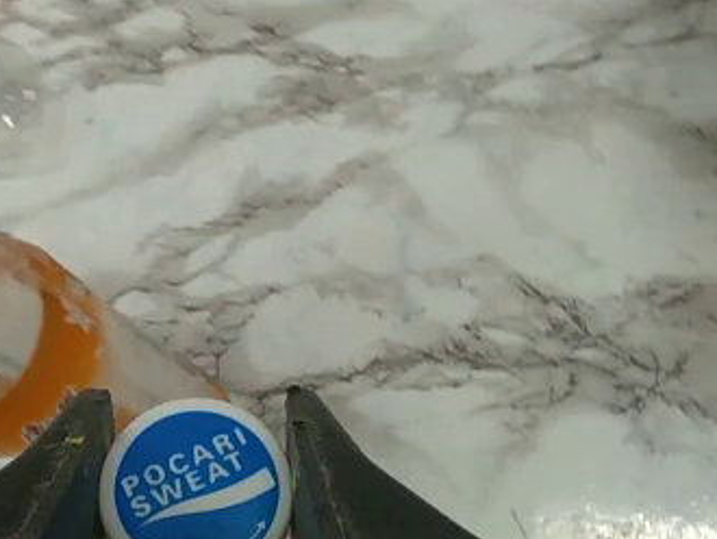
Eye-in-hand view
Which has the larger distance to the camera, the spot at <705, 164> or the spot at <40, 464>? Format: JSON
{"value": "spot at <705, 164>"}
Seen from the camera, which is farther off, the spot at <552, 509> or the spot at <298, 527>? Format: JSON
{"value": "spot at <552, 509>"}
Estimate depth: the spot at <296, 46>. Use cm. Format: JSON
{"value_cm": 45.7}
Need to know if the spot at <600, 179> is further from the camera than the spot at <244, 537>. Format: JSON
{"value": true}
